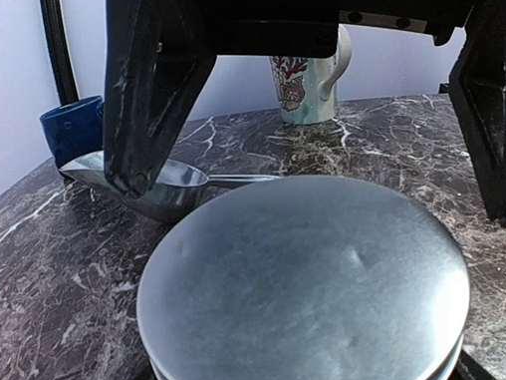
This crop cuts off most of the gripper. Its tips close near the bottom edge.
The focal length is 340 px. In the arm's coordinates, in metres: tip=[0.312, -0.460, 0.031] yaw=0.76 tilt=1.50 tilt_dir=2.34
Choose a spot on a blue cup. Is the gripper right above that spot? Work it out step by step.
Blue cup: at (73, 128)
Going straight down, the gripper lands at: (311, 366)
Gap right in the image ≈ -0.281 m
Gap up in the image ≈ 0.278 m
Image right, in the arm's axes = (cos(yaw), sin(yaw)) = (cos(0.76), sin(0.76)) = (0.725, 0.689)
Image up, in the arm's axes = (-sin(yaw), cos(yaw)) = (-0.689, 0.725)
Move = gap right × image right + gap up × image up = -0.281 × (0.725, 0.689) + 0.278 × (-0.689, 0.725) = (-0.395, 0.008) m
Goal = tip + move = (0.312, -0.460) + (-0.395, 0.008) = (-0.083, -0.452) m
Distance to move = √((-0.395)² + 0.008²) = 0.395 m
Lined up (within 0.02 m)? 0.395 ≥ 0.02, so no
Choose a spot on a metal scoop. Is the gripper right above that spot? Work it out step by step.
Metal scoop: at (176, 193)
Going straight down, the gripper lands at: (311, 366)
Gap right in the image ≈ -0.090 m
Gap up in the image ≈ 0.136 m
Image right, in the arm's axes = (cos(yaw), sin(yaw)) = (cos(0.76), sin(0.76)) = (0.725, 0.689)
Image up, in the arm's axes = (-sin(yaw), cos(yaw)) = (-0.689, 0.725)
Move = gap right × image right + gap up × image up = -0.090 × (0.725, 0.689) + 0.136 × (-0.689, 0.725) = (-0.159, 0.037) m
Goal = tip + move = (0.312, -0.460) + (-0.159, 0.037) = (0.153, -0.423) m
Distance to move = √((-0.159)² + 0.037²) = 0.163 m
Lined up (within 0.02 m)? 0.163 ≥ 0.02, so no
